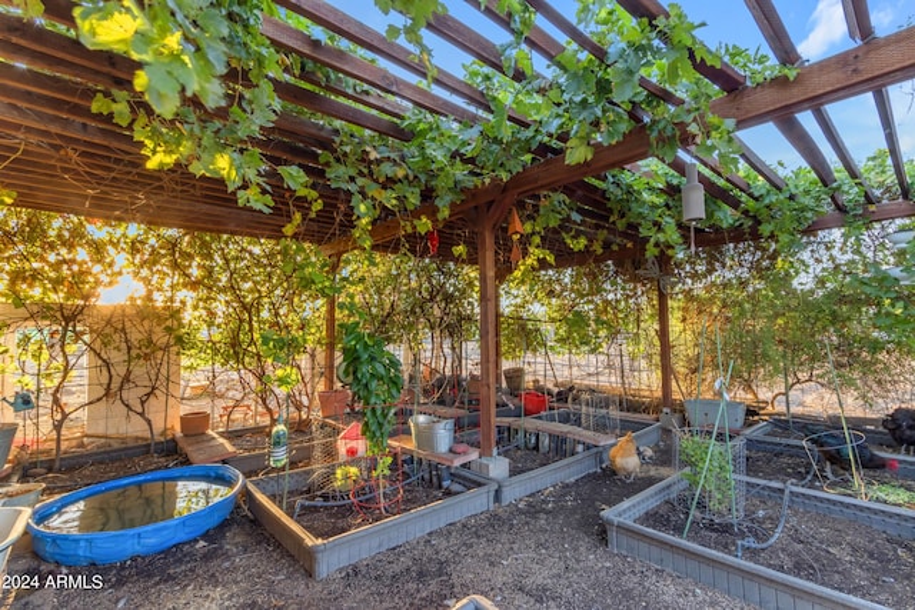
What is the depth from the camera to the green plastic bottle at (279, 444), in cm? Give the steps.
Opposite edges: (280, 414), (279, 468)
True span parallel to the image plane ≈ 37.2 cm
Span in pixels = √((280 - 279)² + (468 - 414)²) = 54 px
Focal length ≈ 420 px
Depth = focal length · true span / span in pixels = 420 · 37.2 / 54 = 289.3 cm
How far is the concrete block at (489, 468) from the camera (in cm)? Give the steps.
Opposite edges: (470, 468), (509, 468)
True span parallel to the image plane ≈ 33.7 cm
Span in pixels = 509 - 470 = 39 px
Depth = focal length · true span / span in pixels = 420 · 33.7 / 39 = 362.9 cm
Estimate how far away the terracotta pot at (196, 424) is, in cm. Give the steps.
Opposite edges: (179, 423), (209, 423)
True span parallel to the image plane ≈ 35.3 cm
Span in pixels = 209 - 179 = 30 px
Depth = focal length · true span / span in pixels = 420 · 35.3 / 30 = 494.2 cm
